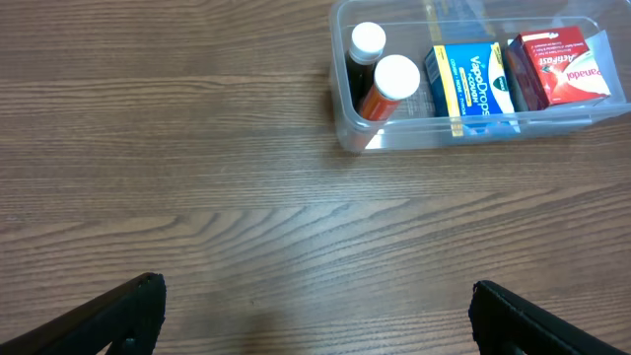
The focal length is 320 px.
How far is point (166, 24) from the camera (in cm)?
38.2
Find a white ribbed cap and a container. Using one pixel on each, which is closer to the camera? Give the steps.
White ribbed cap: at (369, 35), depth ≈ 26.9 cm
Container: at (424, 24), depth ≈ 33.3 cm
Depths: 26.9 < 33.3
Answer: white ribbed cap
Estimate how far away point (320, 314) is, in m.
0.322
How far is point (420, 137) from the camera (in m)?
0.318
